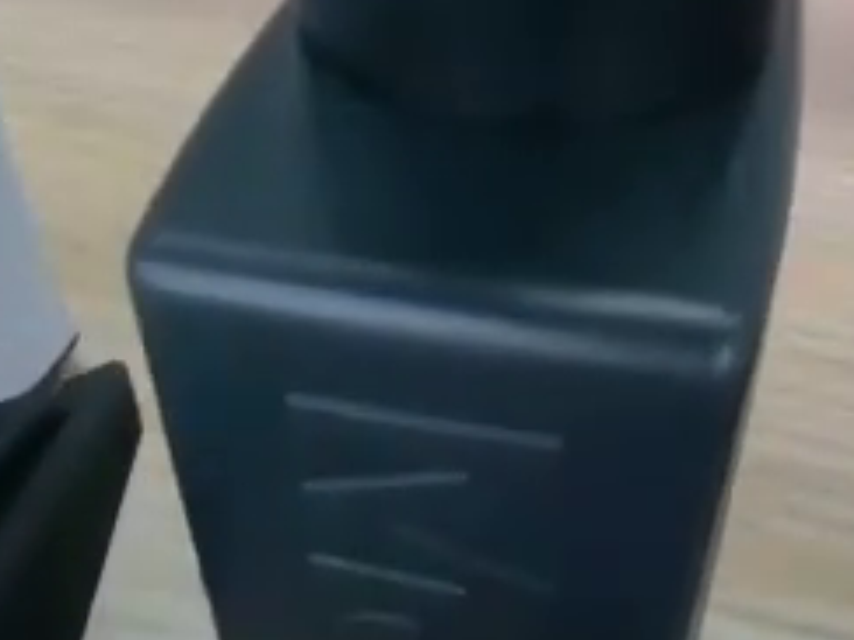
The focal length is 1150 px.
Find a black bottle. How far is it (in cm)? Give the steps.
Pixel: (456, 257)
Opposite edges: (140, 313), (741, 433)
Size in the image = sqrt((741 - 140)**2 + (433 - 313)**2) = 613 px
True size ~ 3.6 cm
Distance = focal length * true size / size in the image = 1150 * 3.6 / 613 = 6.8 cm
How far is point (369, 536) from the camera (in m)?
0.077
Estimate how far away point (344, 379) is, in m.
0.068
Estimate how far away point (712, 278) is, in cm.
6.4
